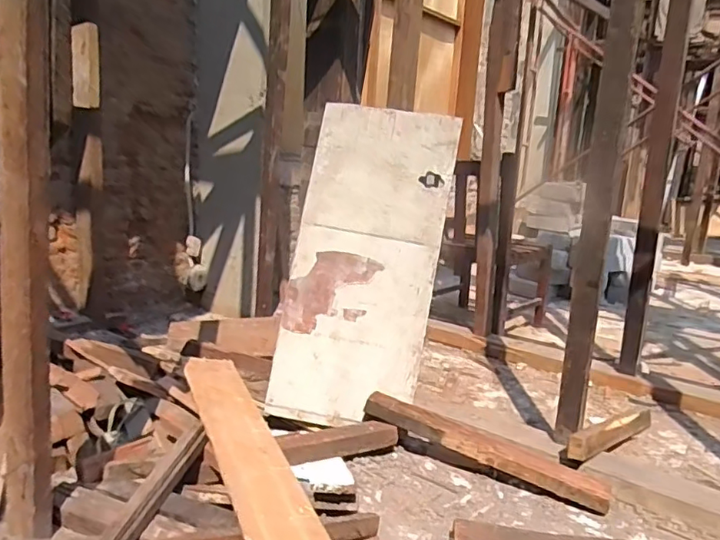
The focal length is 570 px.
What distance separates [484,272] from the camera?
228.4cm

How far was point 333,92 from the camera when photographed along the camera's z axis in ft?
7.10

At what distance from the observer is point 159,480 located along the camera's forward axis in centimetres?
116.4

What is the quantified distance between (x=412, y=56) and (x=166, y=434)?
48.59 inches

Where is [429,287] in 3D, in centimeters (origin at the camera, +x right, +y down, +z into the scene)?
(19.6, 5.0, 159.9)

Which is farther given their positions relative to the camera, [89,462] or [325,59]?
[325,59]

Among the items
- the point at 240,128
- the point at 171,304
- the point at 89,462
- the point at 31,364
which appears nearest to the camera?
the point at 31,364

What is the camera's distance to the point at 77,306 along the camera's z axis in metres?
2.33

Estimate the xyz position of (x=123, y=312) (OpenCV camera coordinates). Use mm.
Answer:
(-1043, 186, 2507)

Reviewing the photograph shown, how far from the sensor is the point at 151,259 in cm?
262.5

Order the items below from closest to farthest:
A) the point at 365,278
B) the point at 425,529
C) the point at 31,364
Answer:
the point at 31,364 → the point at 425,529 → the point at 365,278

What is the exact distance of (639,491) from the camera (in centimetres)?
135.2

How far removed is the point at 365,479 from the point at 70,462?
0.71 metres

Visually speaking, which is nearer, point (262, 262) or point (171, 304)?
point (262, 262)

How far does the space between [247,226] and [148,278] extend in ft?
1.71

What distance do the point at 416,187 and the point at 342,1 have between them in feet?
2.98

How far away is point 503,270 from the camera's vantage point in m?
2.37

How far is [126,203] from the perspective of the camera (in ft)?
7.74

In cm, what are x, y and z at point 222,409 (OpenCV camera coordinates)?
(-34.0, 34.6, 140.4)

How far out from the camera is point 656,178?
1.95 metres

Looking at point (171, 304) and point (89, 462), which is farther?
point (171, 304)

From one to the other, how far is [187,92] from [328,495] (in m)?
1.96

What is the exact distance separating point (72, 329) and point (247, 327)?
778 mm
